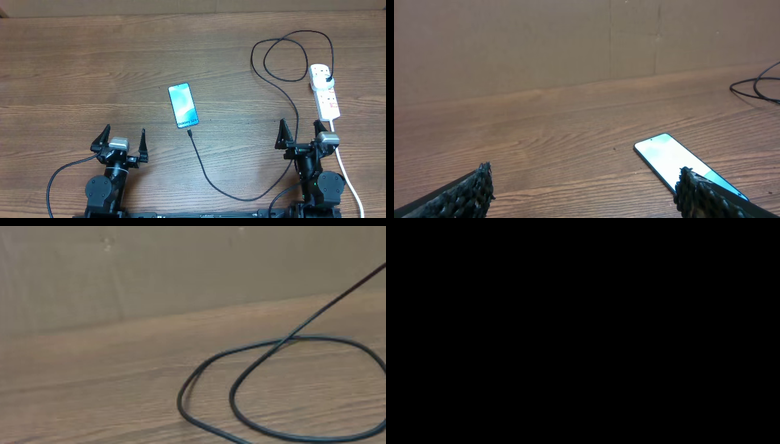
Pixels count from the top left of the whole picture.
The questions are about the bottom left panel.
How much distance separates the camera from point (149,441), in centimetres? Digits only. 39.9
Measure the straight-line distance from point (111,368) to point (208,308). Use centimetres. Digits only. 18.4
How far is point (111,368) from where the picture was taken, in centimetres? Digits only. 53.7
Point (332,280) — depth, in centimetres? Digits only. 61.5
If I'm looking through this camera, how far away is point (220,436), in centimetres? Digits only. 38.5
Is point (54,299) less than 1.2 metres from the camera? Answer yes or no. Yes
